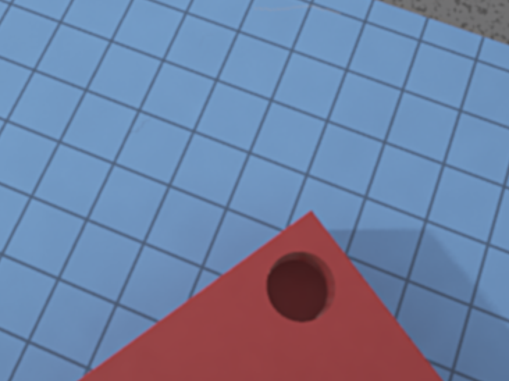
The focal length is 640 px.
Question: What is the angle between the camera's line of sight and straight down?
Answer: Approx. 13 degrees.

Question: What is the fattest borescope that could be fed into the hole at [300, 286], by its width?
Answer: Approx. 17 millimetres.

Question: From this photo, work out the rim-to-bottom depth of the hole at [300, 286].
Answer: Approx. 17 millimetres.

